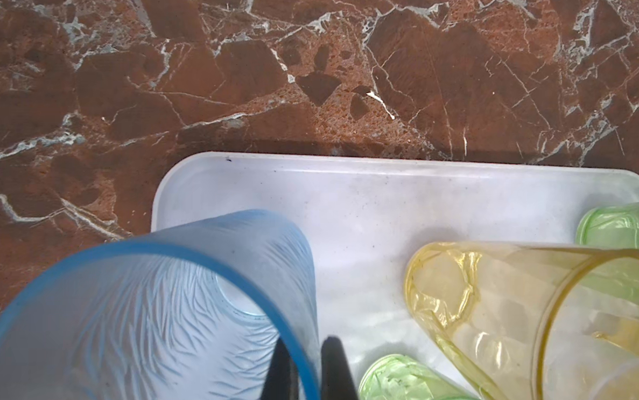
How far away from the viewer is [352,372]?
26.0cm

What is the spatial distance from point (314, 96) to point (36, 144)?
0.18 meters

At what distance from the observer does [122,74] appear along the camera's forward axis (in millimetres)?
234

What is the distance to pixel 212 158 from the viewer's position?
0.23 metres

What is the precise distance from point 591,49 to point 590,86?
3.1 cm

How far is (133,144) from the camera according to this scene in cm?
23.6

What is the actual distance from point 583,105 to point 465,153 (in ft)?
0.39

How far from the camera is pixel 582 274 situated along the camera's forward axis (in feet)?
0.43

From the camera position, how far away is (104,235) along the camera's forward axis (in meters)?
0.23

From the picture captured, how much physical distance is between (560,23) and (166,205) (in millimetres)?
342

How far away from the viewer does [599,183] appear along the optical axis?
29.3 cm

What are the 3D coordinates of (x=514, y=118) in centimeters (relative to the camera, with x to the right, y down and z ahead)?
(15.6, -6.3, 28.7)

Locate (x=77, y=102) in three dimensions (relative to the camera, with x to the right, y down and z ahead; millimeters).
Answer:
(-158, -60, 230)

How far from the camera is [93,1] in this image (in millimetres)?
231

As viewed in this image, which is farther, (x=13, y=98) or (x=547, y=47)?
(x=547, y=47)

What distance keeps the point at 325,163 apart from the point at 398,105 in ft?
0.24

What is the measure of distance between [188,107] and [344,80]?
0.369 ft

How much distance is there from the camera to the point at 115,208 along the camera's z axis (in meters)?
0.23

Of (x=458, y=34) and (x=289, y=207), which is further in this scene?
(x=458, y=34)

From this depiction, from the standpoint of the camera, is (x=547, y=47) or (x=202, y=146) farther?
(x=547, y=47)

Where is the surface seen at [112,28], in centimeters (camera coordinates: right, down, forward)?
(-14.1, -10.9, 23.3)
